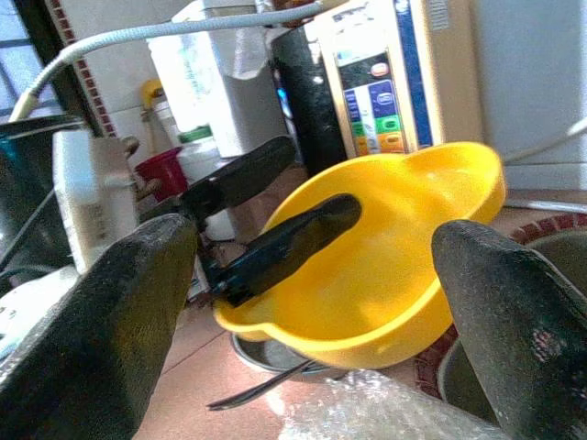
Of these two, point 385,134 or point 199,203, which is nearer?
point 199,203

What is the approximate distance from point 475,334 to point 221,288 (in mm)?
138

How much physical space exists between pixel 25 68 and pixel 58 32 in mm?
119

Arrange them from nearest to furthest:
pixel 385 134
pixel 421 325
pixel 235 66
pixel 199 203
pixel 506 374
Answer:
pixel 506 374 < pixel 421 325 < pixel 199 203 < pixel 385 134 < pixel 235 66

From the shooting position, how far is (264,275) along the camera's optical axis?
0.198m

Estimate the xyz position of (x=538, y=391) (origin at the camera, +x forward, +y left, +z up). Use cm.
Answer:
(6.0, -4.1, -2.9)

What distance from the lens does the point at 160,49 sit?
578 mm

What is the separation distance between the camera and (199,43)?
19.62 inches

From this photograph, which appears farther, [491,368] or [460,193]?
[460,193]

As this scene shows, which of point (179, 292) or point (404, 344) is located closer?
point (179, 292)

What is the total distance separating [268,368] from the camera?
0.312 m

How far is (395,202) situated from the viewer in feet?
0.776

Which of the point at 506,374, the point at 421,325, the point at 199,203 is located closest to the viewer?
the point at 506,374

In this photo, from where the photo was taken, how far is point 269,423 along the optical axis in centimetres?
26.3

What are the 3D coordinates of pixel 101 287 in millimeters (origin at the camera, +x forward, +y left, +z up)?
(63, 33, -12)

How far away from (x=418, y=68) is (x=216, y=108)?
283mm

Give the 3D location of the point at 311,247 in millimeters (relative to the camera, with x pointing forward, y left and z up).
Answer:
(206, -10, -17)

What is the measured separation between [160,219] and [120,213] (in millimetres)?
79

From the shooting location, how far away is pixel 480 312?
0.077 meters

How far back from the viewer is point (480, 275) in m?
0.076

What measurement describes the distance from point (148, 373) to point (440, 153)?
0.646 feet

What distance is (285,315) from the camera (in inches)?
7.89

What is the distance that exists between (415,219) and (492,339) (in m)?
0.161
